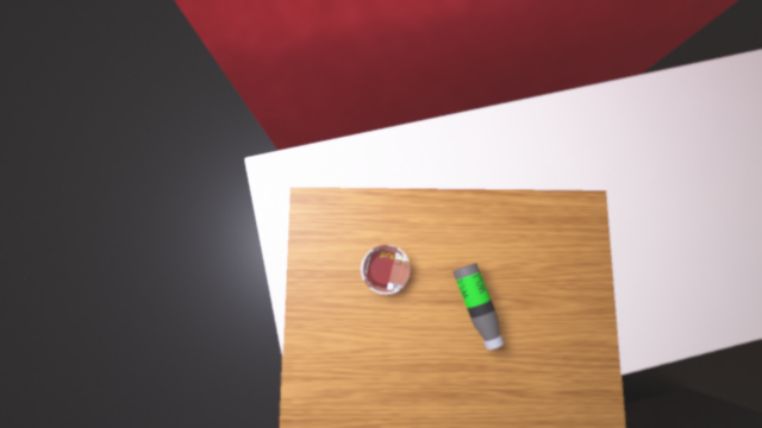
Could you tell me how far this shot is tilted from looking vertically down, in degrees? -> 9
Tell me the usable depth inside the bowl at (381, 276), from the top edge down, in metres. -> 0.018
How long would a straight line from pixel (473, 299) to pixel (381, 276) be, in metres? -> 0.154
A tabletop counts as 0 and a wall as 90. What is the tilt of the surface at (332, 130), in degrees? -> 90
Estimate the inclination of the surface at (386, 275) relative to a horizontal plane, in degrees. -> 0
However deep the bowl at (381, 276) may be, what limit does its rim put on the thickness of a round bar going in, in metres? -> 0.077
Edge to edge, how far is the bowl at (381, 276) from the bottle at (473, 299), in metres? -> 0.071
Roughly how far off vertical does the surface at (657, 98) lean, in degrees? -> 90
